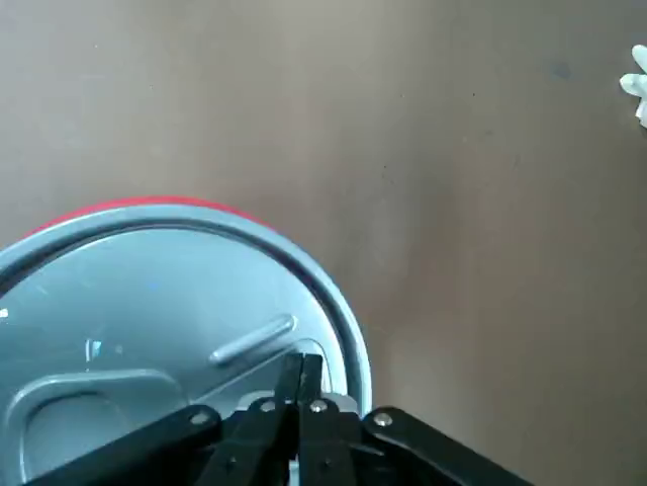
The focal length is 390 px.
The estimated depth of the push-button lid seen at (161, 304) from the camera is 0.139 m.
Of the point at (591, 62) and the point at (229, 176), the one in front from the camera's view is the point at (229, 176).
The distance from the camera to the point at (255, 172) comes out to 0.362 m.
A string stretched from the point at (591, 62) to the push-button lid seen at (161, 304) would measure 0.640 m.
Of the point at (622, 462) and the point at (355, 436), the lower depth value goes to the point at (355, 436).
